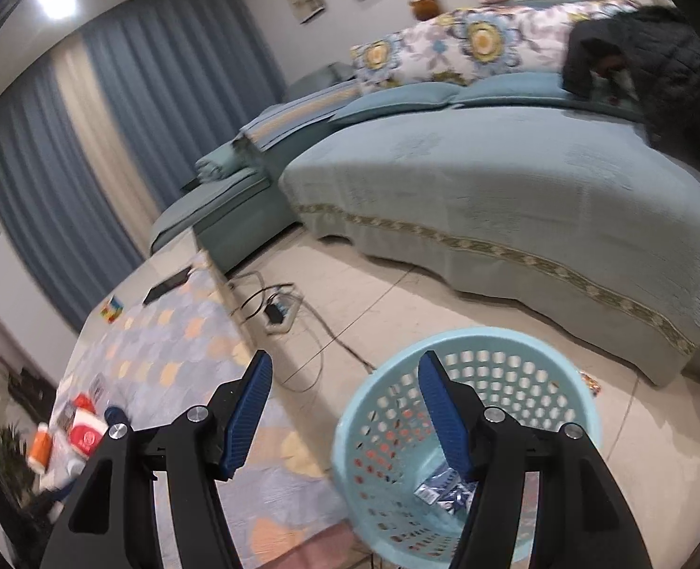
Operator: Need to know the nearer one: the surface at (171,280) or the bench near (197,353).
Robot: the bench near (197,353)
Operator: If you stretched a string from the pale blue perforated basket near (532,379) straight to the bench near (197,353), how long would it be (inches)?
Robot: 17.0 inches
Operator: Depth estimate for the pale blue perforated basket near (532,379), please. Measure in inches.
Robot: 10.8 inches
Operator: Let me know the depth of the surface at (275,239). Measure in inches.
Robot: 62.3 inches
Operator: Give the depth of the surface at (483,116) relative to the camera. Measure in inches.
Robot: 23.7 inches
